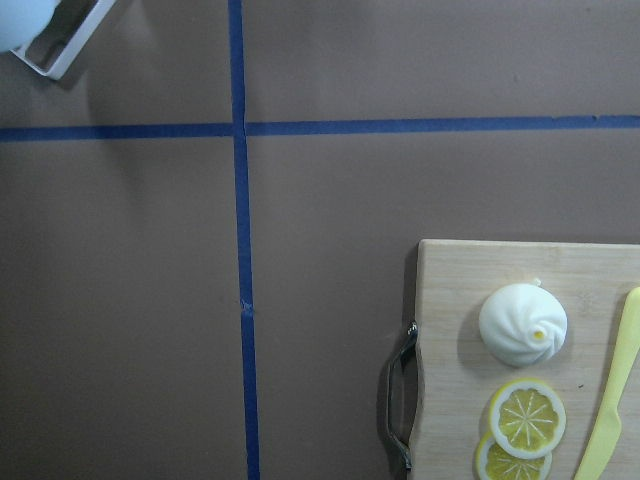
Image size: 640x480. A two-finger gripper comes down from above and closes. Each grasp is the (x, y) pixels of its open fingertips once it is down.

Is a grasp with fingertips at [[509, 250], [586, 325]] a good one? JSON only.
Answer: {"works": false, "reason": "slips"}

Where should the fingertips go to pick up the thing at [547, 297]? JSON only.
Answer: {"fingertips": [[486, 368], [545, 273]]}

